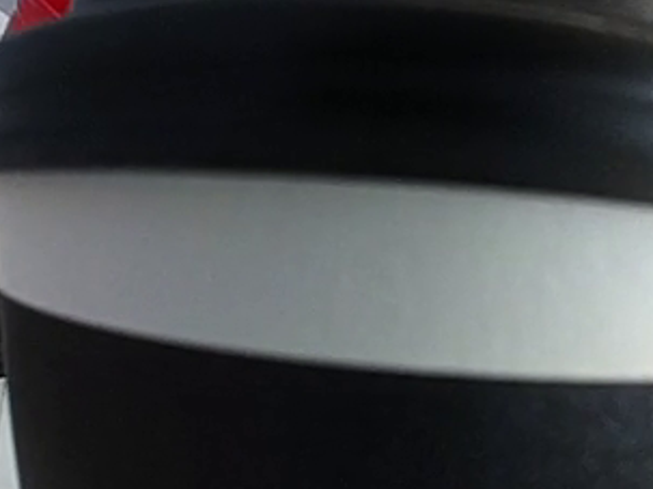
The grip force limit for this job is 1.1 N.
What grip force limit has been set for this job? The grip force limit is 1.1 N.
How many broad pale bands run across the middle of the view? There is one broad pale band.
Camera-to-takeout coffee at <376, 449> range? Roughly is fine. 40 mm.
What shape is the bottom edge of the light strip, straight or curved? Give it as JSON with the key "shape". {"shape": "curved"}
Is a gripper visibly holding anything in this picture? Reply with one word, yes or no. No
